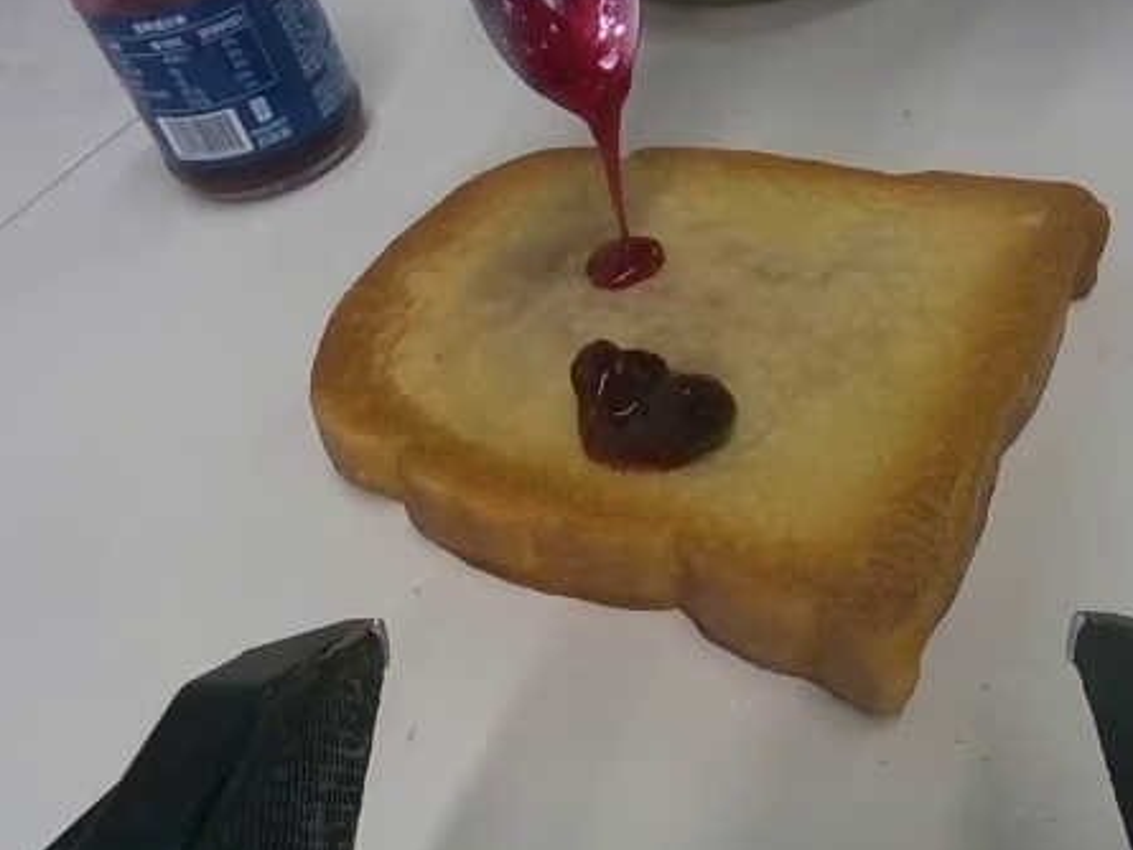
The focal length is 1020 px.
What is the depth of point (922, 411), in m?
0.16
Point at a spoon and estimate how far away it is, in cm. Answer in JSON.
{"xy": [558, 8], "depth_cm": 16.0}
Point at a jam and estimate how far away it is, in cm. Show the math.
Position in the image: (207, 49)
Endpoints: (125, 89), (319, 5)
Size in pixels = √((319 - 125)² + (89 - 5)²) = 211 px
True size ≈ 5.4 cm
Depth = focal length · true size / size in pixels = 1020 · 5.4 / 211 = 26.1 cm
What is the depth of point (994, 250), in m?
0.18
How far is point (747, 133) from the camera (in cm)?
25.8
